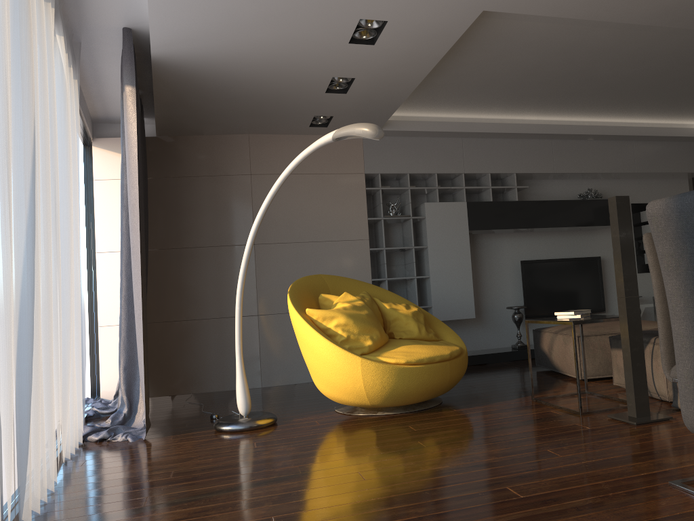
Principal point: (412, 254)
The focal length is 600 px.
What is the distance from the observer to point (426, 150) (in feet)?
21.3

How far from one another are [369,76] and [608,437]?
311 centimetres

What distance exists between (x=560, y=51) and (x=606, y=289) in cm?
356

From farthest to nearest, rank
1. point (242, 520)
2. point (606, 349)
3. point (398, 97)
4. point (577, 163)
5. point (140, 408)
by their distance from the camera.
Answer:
1. point (577, 163)
2. point (398, 97)
3. point (606, 349)
4. point (140, 408)
5. point (242, 520)

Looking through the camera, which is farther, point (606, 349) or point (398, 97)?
point (398, 97)

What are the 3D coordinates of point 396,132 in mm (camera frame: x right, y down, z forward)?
(-164, -1280, 6263)

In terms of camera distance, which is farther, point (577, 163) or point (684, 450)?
point (577, 163)

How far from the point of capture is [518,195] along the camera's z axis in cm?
722

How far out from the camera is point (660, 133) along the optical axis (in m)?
7.21

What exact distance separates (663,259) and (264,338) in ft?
16.1

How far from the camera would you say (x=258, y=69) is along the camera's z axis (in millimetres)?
4348

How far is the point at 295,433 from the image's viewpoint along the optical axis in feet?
11.8

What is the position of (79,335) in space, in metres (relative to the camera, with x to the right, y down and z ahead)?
(-2.07, 0.50, 3.71)

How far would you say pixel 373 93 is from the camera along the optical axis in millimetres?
5017

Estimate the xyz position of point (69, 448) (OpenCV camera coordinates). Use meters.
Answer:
(-1.87, 1.05, 3.24)

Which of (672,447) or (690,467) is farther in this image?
(672,447)

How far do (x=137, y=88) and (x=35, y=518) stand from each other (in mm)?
2911

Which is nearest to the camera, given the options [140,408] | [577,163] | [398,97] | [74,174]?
[74,174]

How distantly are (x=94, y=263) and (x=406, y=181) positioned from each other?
3203mm

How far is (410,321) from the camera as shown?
4.58m

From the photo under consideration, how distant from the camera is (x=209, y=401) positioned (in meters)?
5.14

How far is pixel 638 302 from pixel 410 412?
1.64 m

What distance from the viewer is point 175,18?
3512 mm
